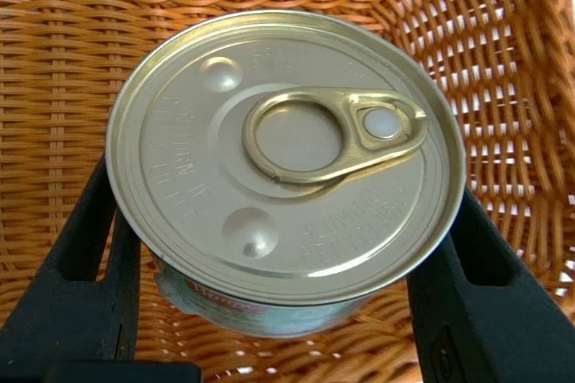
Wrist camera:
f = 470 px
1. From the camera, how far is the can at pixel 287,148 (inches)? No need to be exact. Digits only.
4
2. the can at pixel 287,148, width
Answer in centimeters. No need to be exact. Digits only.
7
